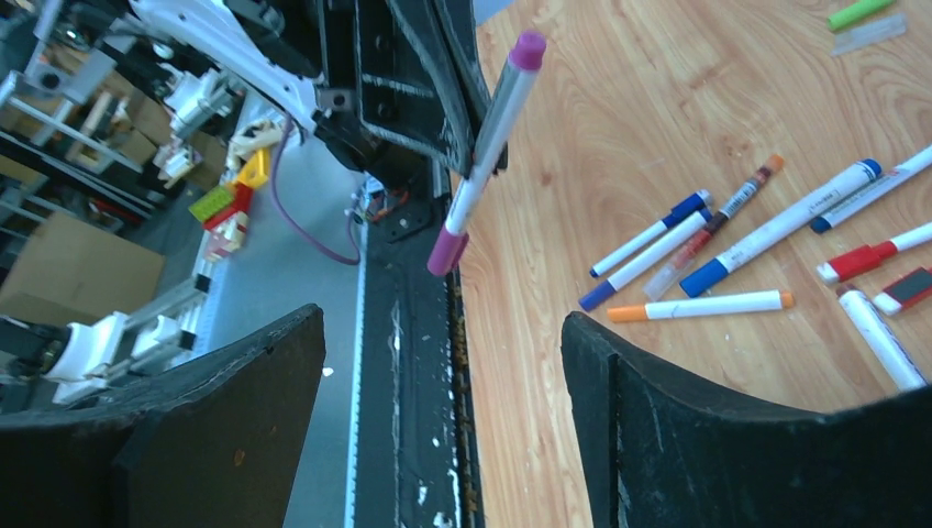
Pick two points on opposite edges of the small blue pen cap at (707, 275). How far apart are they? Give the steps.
Real size ≈ 3.1 cm
Opposite edges: (685, 291), (722, 266)
Size in pixels = sqrt((722 - 685)^2 + (291 - 266)^2) = 45 px
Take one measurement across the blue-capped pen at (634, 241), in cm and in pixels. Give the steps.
Real size ≈ 10.9 cm
Opposite edges: (590, 270), (710, 194)
Size in pixels = sqrt((710 - 590)^2 + (270 - 194)^2) = 142 px
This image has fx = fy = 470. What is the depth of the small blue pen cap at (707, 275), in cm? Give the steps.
Distance from the camera = focal length * real size / size in pixels = 470 * 3.1 / 45 = 32.4 cm
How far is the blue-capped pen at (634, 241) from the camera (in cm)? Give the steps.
Distance from the camera = focal length * real size / size in pixels = 470 * 10.9 / 142 = 36.1 cm
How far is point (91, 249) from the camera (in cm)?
313.2
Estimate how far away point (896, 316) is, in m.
0.275
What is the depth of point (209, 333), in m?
0.755
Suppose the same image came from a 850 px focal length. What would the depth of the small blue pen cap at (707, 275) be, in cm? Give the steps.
Distance from the camera = focal length * real size / size in pixels = 850 * 3.1 / 45 = 58.6 cm
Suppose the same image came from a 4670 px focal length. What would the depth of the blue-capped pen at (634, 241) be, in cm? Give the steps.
Distance from the camera = focal length * real size / size in pixels = 4670 * 10.9 / 142 = 358.5 cm
